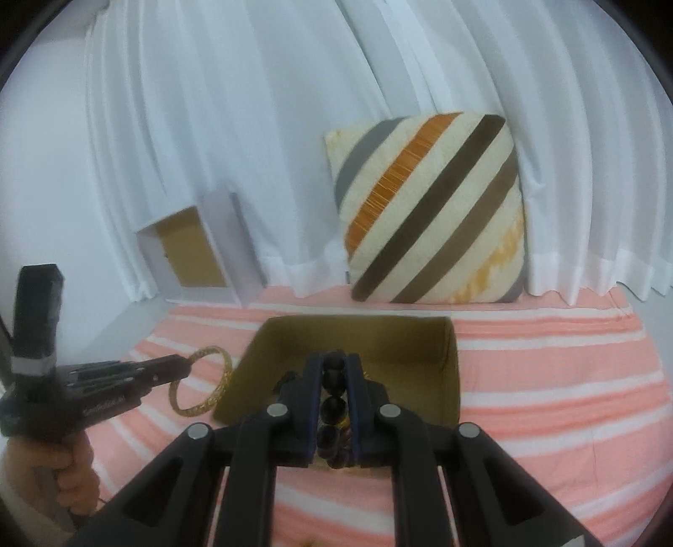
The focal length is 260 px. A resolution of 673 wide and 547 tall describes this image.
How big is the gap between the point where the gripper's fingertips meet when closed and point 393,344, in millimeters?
254

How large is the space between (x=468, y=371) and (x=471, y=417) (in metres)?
0.081

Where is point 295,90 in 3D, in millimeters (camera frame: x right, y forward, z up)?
(-83, 429, 423)

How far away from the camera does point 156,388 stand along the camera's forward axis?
427mm

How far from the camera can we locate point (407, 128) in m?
0.386

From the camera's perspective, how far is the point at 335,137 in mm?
459

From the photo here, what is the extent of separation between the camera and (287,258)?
611 millimetres

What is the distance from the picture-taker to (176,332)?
23.94 inches

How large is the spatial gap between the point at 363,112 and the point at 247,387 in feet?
1.782

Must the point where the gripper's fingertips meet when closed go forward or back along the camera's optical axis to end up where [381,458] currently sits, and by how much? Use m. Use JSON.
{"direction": "back", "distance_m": 0.069}

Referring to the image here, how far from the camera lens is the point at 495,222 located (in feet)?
1.239

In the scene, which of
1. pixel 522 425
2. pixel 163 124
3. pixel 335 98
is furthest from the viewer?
pixel 163 124

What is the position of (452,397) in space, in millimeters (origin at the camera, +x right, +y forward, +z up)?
(130, 244, -120)

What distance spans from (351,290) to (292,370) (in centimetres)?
25.6

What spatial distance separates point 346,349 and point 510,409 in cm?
26.5

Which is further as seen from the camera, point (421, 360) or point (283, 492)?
point (421, 360)

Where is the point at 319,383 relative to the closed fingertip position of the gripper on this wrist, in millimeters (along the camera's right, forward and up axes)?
(-7, -39, 2)

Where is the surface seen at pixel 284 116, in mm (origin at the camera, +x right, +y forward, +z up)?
(-106, 458, 368)

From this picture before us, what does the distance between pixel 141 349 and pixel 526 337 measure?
2.996 feet

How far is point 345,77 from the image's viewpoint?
0.394m

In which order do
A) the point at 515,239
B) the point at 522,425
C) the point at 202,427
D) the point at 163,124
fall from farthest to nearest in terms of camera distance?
the point at 163,124 → the point at 515,239 → the point at 522,425 → the point at 202,427

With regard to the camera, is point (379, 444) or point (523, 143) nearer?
point (379, 444)

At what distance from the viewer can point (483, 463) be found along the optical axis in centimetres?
4.6

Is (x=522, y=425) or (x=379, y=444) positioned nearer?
(x=379, y=444)

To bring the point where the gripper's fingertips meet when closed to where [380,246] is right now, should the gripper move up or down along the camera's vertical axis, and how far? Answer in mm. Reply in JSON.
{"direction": "up", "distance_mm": 115}

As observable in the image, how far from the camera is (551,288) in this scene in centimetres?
40.0

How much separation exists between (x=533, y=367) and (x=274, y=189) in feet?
2.035
